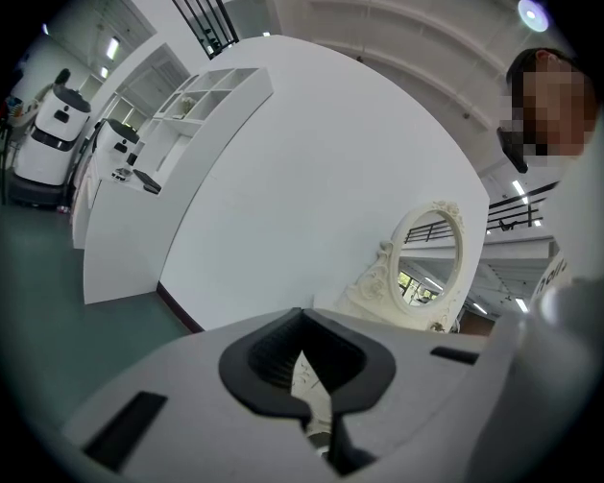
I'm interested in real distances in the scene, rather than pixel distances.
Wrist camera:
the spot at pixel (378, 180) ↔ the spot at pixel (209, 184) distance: 1078 mm
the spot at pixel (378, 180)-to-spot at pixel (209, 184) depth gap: 117 mm
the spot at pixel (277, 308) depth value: 747 mm
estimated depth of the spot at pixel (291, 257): 758 mm
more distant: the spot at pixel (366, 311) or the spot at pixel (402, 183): The spot at pixel (402, 183)
